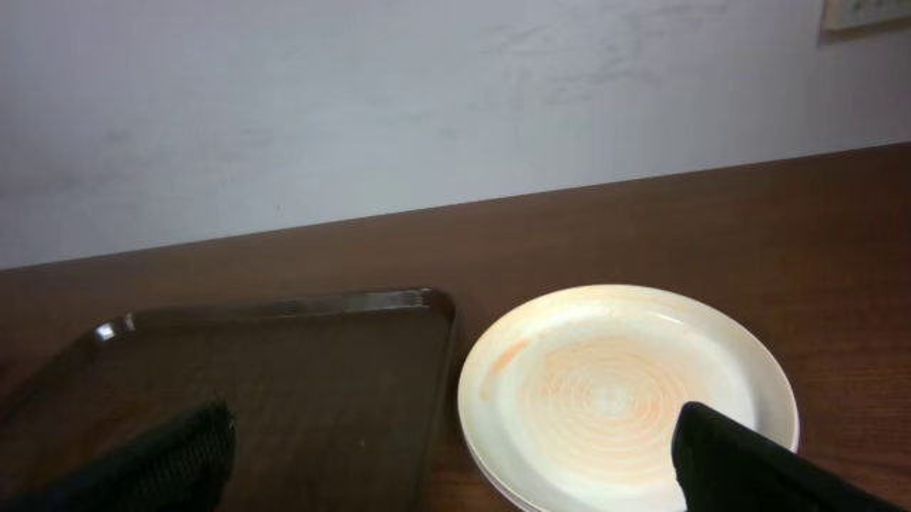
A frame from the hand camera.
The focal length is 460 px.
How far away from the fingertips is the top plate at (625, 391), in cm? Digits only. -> 23
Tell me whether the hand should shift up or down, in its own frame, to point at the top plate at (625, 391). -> down
